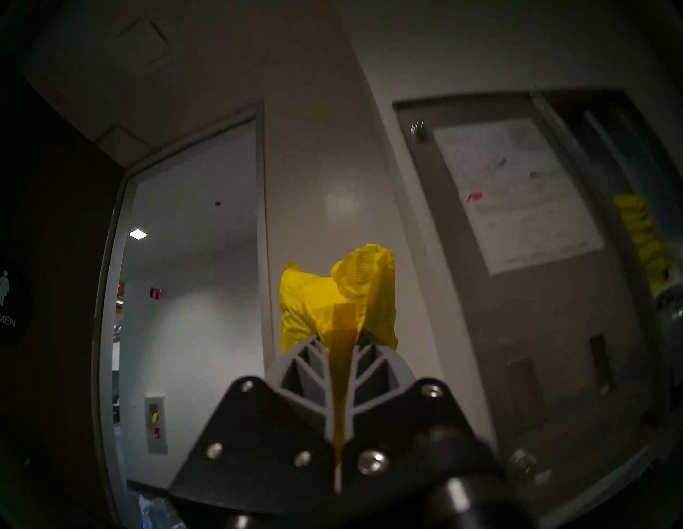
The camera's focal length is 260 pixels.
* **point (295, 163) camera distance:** 0.939 m
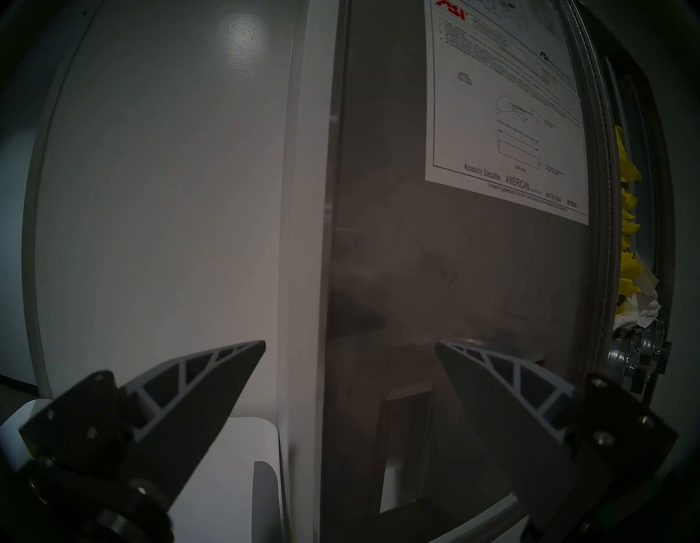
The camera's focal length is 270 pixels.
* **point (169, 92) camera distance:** 0.371 m
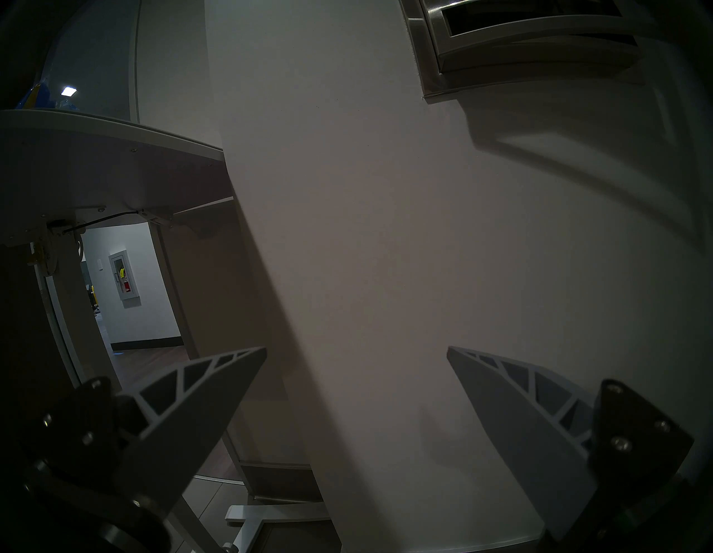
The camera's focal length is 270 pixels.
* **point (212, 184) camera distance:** 0.486 m
